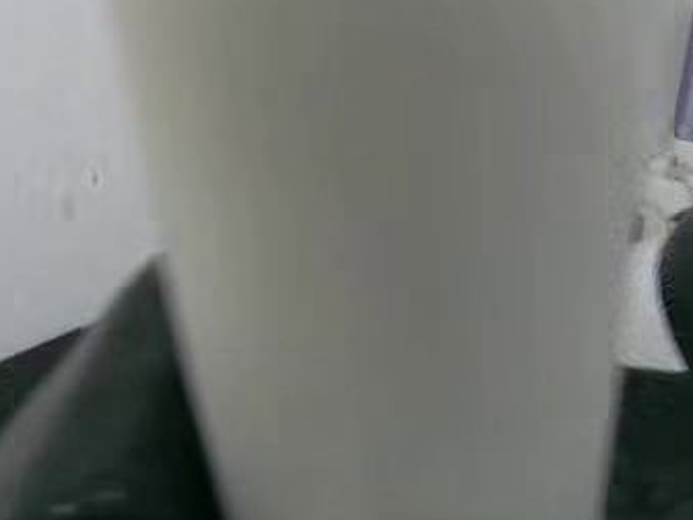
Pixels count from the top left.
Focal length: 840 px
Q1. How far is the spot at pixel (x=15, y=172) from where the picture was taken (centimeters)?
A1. Roughly 55.6 cm

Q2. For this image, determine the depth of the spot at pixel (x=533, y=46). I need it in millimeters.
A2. Roughly 50 mm

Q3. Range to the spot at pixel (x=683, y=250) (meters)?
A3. Roughly 0.088 m

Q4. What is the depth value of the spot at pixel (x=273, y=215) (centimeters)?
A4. Roughly 5.7 cm

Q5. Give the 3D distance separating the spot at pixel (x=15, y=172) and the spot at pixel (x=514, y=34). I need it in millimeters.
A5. Roughly 557 mm

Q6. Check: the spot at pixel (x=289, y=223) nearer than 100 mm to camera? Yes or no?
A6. Yes

